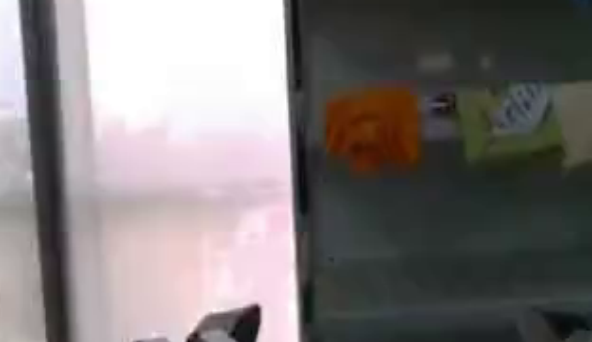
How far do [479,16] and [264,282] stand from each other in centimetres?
91.3

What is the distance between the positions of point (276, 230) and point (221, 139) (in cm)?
29.2

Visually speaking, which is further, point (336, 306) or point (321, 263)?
point (321, 263)

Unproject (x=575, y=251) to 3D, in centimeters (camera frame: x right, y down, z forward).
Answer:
(69.6, 20.1, 149.9)

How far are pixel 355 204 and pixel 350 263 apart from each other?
0.144 metres

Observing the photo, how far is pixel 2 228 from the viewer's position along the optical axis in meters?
1.825

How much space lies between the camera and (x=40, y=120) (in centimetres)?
177.1

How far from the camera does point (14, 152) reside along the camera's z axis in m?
1.806

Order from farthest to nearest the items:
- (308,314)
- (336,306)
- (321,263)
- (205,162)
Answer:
(205,162), (321,263), (336,306), (308,314)

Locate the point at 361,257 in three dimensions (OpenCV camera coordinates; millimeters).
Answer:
(166, 214, 1553)

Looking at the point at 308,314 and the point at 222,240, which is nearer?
the point at 308,314

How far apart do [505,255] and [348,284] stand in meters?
0.421

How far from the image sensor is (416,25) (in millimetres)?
1542

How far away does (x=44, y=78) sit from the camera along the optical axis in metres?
1.767

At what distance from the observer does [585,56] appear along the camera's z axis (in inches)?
61.16

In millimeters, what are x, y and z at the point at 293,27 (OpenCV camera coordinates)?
(-3, -349, 1531)

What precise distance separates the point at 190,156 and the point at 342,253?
0.511 metres

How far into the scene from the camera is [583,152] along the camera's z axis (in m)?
1.161

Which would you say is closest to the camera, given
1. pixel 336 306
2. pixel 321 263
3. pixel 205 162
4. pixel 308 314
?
pixel 308 314

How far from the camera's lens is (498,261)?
1.467 m

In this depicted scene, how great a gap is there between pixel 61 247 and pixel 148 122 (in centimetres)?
42.7

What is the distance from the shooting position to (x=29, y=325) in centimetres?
184.4

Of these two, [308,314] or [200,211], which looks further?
[200,211]
